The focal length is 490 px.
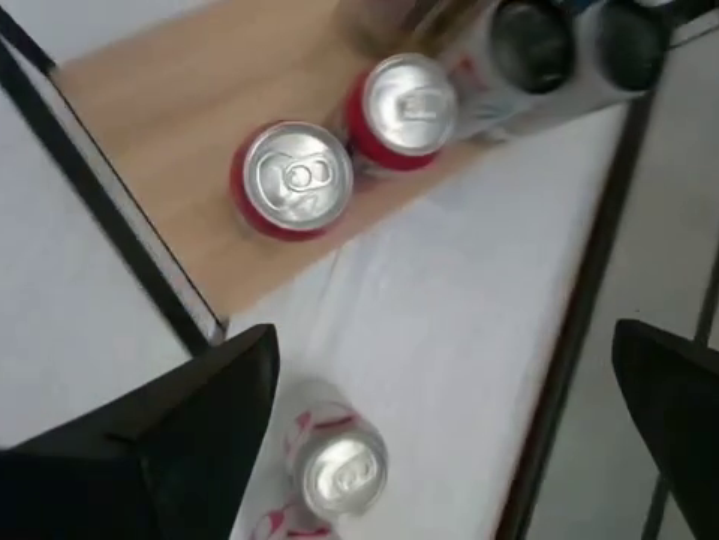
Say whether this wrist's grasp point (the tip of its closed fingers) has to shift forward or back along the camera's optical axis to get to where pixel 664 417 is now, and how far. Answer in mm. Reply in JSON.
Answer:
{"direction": "back", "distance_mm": 24}

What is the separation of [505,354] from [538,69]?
29.5cm

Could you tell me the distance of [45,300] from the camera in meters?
0.366

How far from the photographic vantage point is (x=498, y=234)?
46.6 centimetres

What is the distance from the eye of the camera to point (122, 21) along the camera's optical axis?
1.235 ft

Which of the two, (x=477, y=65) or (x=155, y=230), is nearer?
(x=477, y=65)

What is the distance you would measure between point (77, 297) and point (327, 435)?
214 millimetres

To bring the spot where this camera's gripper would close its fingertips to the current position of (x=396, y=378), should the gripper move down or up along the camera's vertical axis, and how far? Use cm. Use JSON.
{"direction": "down", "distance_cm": 7.9}

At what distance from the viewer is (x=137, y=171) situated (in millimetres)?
339

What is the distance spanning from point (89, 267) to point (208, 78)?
0.164 m

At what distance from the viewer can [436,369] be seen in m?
0.450

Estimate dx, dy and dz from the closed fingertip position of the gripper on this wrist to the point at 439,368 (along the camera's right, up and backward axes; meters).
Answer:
(0.057, -0.073, -0.343)

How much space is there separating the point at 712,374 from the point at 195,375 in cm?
8.3

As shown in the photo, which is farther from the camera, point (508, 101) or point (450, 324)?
point (450, 324)

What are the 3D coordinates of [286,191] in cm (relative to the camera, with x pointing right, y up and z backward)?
(-3.6, 3.9, -24.9)

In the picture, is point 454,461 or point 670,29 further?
point 454,461

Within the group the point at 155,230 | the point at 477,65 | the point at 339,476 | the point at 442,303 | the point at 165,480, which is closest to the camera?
the point at 165,480

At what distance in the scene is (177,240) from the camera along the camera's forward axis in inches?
13.65

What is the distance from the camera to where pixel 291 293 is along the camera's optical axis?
41.4cm

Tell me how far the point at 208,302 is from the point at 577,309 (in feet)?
1.172

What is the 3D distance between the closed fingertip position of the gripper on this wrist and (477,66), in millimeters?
203

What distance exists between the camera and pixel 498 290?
0.467 m

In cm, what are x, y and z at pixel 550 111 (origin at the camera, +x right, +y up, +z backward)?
(12.6, 10.4, -31.1)

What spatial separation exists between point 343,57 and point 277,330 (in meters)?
0.223

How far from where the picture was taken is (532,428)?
480 mm

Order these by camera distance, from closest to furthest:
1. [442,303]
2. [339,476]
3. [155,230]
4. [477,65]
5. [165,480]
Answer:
[165,480] < [477,65] < [339,476] < [155,230] < [442,303]

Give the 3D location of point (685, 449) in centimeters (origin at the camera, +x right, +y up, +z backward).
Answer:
(5.6, -3.1, -7.9)
